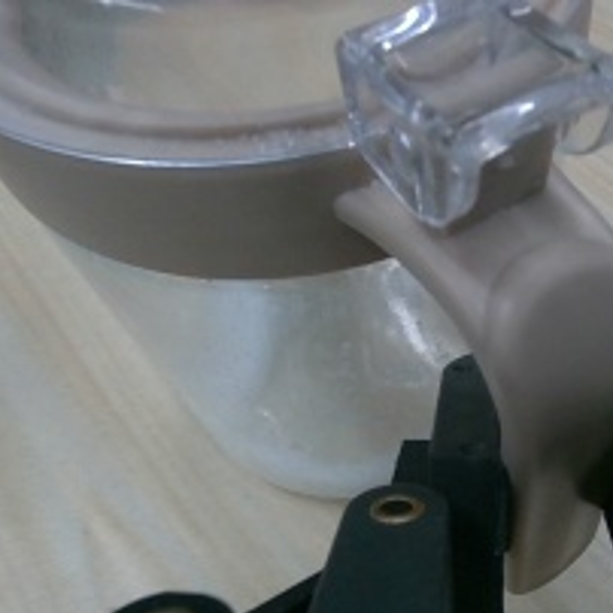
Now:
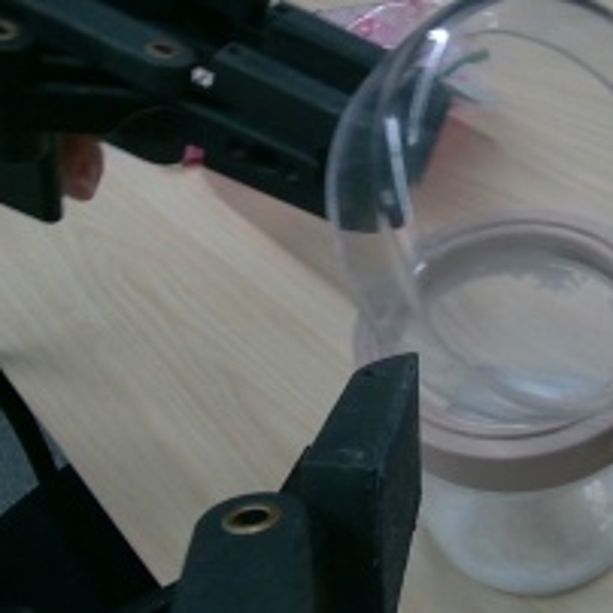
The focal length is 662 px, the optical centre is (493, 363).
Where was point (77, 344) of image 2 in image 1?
out of view
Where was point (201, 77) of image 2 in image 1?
out of view
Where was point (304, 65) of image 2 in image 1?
out of view
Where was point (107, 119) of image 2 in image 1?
out of view
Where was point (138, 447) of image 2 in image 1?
out of view
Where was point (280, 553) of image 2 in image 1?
on the gripper
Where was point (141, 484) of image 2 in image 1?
out of view
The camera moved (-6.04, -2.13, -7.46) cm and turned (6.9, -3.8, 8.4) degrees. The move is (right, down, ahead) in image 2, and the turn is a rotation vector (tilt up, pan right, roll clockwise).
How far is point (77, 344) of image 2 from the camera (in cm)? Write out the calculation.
In image 1: out of view, so can't triangulate
Depth ≈ 30.3 cm
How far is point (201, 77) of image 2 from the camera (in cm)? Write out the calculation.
In image 1: out of view, so can't triangulate
Depth ≈ 12.4 cm
